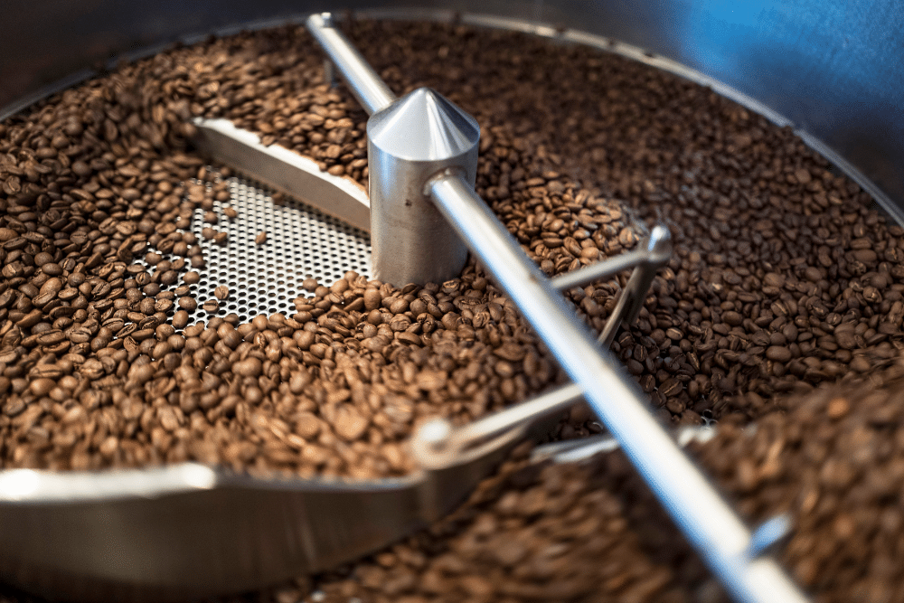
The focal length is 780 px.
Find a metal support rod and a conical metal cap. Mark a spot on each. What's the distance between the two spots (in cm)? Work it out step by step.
Metal support rod: pixel (635, 284), depth ≈ 37.4 cm
Conical metal cap: pixel (423, 128), depth ≈ 39.8 cm
Offset in the image plane ≈ 13.0 cm
Depth offset = 39.8 - 37.4 = 2.4 cm
Distance = √(offset in the image plane² + depth offset²) = √(13.0² + 2.4²) = 13.2 cm
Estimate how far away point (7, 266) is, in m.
0.44
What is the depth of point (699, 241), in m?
0.50
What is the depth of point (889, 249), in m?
0.48
